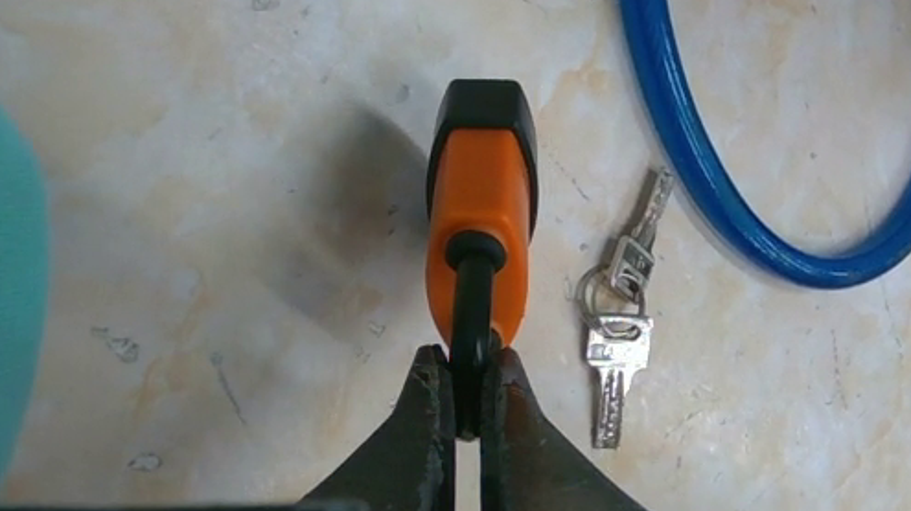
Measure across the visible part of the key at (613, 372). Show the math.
Actual size ≈ 3.9 cm
Edges: (605, 446), (621, 315)
Size in the image = √((621 − 605)² + (446 − 315)²) = 132 px
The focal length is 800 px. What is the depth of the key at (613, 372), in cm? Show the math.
Depth = focal length × actual size ÷ size in the image = 800 × 3.9 ÷ 132 = 23.6 cm
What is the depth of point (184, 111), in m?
0.166
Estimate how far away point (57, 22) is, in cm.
15.2
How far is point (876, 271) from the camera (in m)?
0.285
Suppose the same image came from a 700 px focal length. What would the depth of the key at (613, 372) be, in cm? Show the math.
Depth = focal length × actual size ÷ size in the image = 700 × 3.9 ÷ 132 = 20.7 cm
